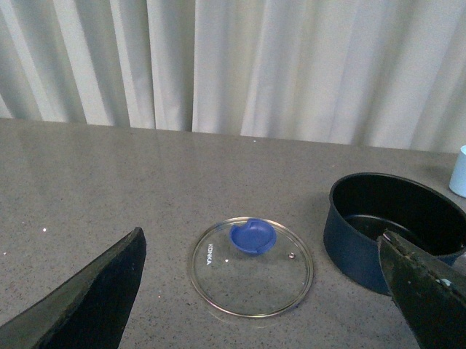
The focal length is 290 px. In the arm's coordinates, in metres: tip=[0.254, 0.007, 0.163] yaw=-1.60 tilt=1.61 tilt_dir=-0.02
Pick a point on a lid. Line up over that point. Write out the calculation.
Lid: at (251, 268)
Spot straight below the gripper: below the image
Gap right in the image ~ 0.024 m
Gap up in the image ~ 0.210 m
Image right, in the arm's axes = (cos(yaw), sin(yaw)) = (cos(-1.60), sin(-1.60)) = (-0.029, -1.000)
Image up, in the arm's axes = (-sin(yaw), cos(yaw)) = (1.000, -0.029)
Move = gap right * image right + gap up * image up = 0.024 * (-0.029, -1.000) + 0.210 * (1.000, -0.029) = (0.209, -0.030) m
New position = tip + move = (0.254, 0.007) + (0.209, -0.030) = (0.463, -0.023) m
Distance to move = sqrt(0.209**2 + (-0.030)**2) = 0.211 m
Already lined up (within 0.02 m)? 0.211 >= 0.02, so no
